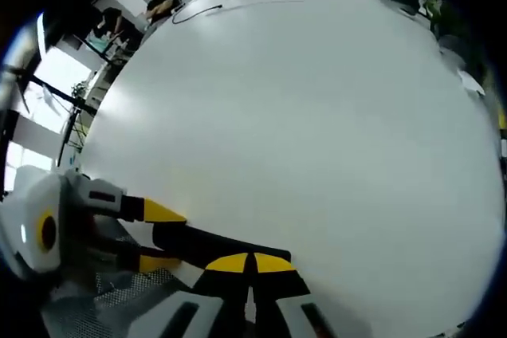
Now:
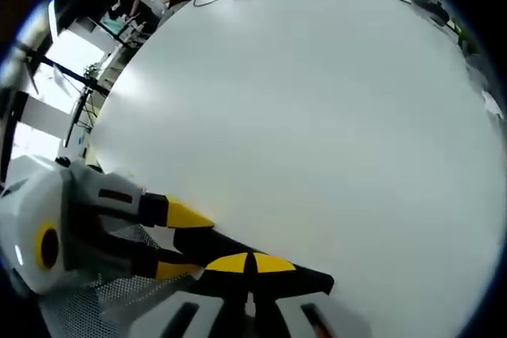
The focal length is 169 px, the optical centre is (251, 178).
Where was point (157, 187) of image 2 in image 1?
[140, 192]
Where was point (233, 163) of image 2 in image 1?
[201, 167]
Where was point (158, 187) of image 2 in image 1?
[141, 192]
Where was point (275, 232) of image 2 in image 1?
[239, 224]
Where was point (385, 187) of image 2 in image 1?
[343, 173]
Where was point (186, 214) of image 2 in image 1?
[160, 210]
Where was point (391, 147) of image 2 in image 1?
[346, 134]
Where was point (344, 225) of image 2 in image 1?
[303, 213]
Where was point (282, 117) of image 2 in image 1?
[240, 121]
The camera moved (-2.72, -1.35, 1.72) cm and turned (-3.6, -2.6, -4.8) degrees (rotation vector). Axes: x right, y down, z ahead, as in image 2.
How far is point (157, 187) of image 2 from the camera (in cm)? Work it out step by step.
In image 1: (140, 192)
Lens distortion: too large to triangulate
Depth ≈ 19.2 cm
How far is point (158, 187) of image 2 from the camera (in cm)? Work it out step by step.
In image 1: (141, 192)
Lens distortion: too large to triangulate
Depth ≈ 19.1 cm
